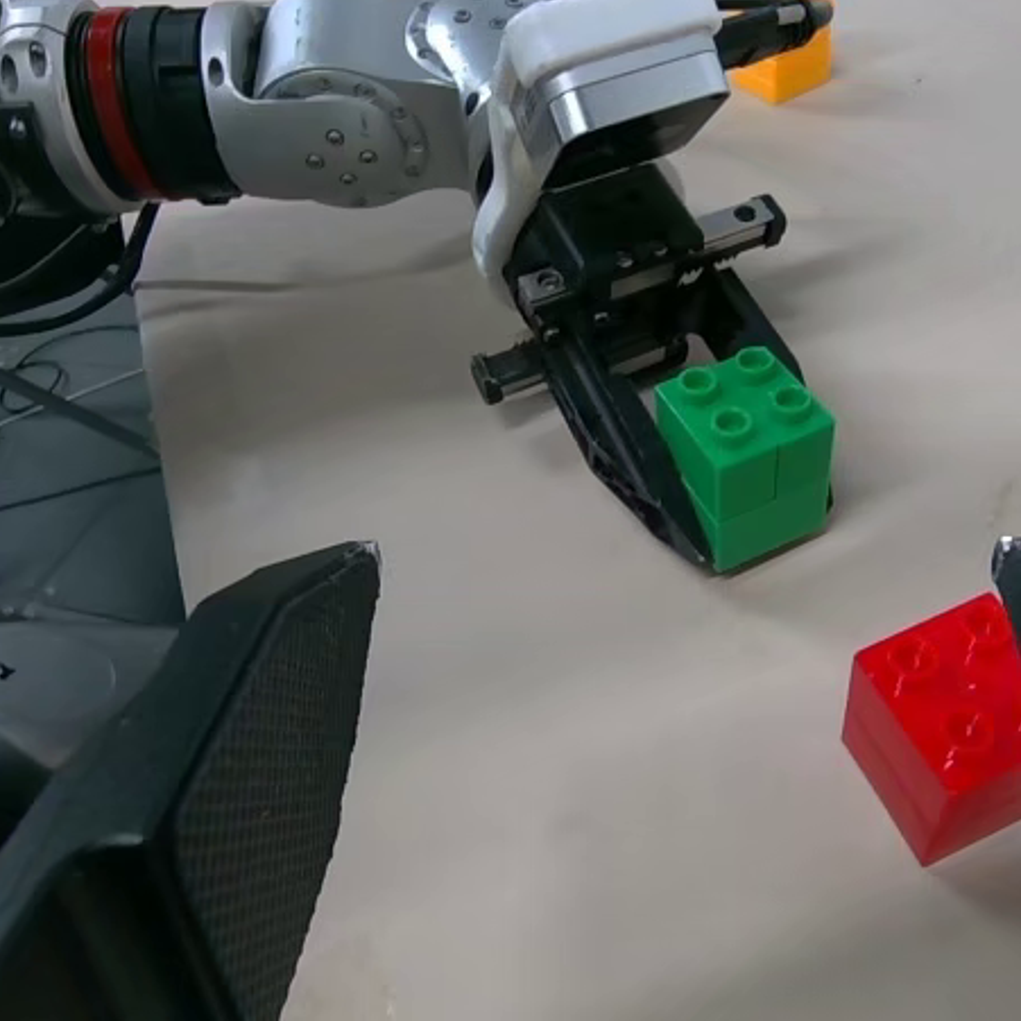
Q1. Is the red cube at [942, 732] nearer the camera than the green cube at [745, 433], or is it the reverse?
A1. The red cube.

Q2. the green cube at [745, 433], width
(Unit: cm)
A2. About 3.5 cm.

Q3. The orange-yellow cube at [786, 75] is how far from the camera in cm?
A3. About 35.5 cm.

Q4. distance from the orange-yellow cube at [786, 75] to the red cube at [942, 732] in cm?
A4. About 28.7 cm.

